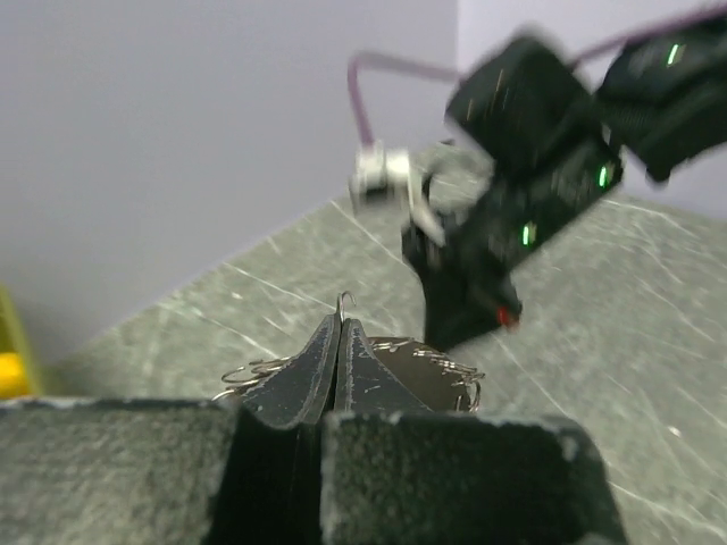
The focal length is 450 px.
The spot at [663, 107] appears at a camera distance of 23.5 cm.
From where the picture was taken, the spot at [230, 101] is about 64.4 cm away.
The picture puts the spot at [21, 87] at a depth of 47.3 cm.
